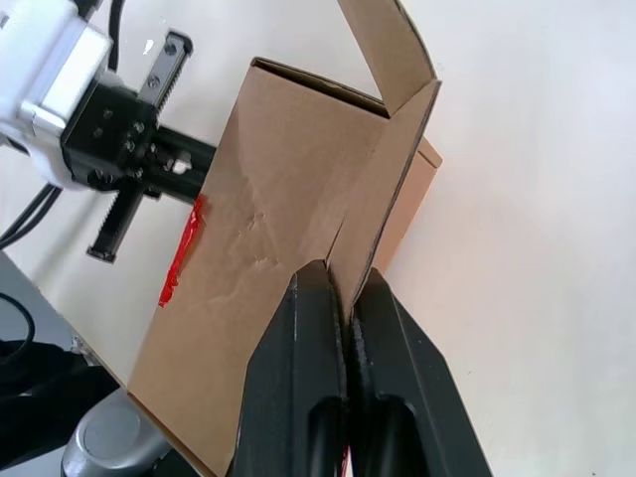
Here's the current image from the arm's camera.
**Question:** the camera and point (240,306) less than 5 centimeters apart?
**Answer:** no

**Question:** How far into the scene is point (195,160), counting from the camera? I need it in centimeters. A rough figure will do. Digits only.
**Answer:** 19

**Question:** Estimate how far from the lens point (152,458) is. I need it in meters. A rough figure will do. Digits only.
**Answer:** 0.38

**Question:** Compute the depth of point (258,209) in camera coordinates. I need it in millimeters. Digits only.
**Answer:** 126

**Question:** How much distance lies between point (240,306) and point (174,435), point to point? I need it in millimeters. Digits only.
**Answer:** 48

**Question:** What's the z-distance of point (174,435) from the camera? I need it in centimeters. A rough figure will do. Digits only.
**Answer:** 13

